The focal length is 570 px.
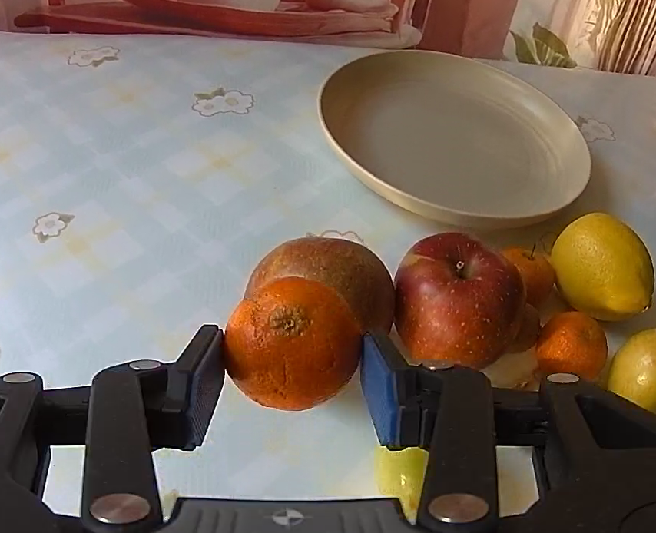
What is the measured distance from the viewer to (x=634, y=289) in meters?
0.271

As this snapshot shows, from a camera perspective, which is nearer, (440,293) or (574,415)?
(574,415)

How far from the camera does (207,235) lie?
317 millimetres

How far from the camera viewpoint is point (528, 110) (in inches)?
16.44

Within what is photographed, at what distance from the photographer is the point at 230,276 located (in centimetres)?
30.0

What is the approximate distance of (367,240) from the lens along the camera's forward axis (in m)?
0.330

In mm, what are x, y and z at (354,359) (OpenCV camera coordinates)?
(7, 25, 150)

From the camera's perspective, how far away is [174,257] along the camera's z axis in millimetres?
303

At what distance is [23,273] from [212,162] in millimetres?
140

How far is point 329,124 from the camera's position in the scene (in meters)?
0.362

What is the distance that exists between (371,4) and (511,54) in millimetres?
196

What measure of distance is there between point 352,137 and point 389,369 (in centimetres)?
27.8

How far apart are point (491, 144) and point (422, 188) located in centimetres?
8.2

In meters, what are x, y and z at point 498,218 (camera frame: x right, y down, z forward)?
(0.097, -0.026, 0.316)

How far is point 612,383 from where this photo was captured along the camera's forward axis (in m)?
0.262

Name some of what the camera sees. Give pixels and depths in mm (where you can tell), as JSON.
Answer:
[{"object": "rough peel", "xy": [293, 345], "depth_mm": 142}, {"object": "little orange tangerine", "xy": [570, 345], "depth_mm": 259}, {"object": "smaller yellow citrus", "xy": [651, 368], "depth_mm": 243}, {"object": "russet brown apple", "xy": [339, 272]}, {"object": "yellow lemon", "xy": [604, 260], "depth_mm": 276}, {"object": "dark red apple", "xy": [458, 299], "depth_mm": 235}]

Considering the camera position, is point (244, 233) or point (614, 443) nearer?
point (614, 443)

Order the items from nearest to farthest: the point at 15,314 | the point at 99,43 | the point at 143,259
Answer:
the point at 15,314 → the point at 143,259 → the point at 99,43
